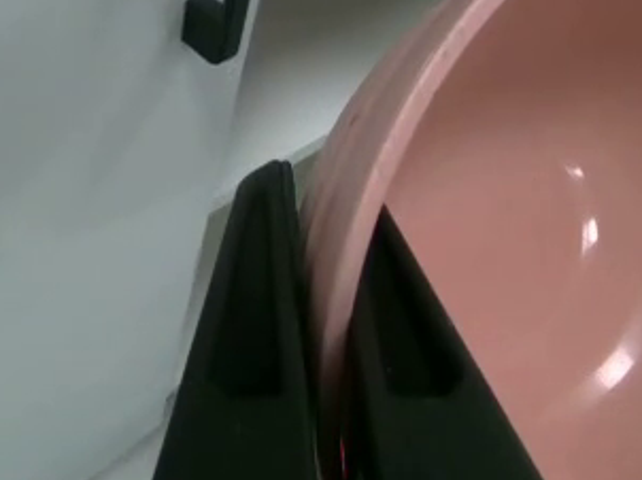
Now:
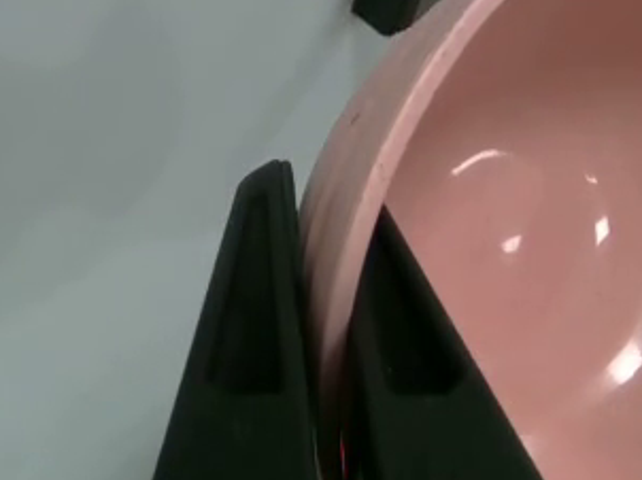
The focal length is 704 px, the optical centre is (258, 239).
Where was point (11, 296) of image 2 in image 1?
out of view
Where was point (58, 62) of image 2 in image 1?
out of view
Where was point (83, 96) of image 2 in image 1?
out of view
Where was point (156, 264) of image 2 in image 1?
out of view
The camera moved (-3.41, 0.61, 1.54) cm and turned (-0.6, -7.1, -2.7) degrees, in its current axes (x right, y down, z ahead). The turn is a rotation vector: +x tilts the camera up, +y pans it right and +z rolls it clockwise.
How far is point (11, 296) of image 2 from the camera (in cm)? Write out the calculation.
Match in image 1: out of view, so can't triangulate
Estimated depth ≈ 22.9 cm
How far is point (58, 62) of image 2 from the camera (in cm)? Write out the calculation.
Match in image 1: out of view, so can't triangulate
Estimated depth ≈ 16.7 cm
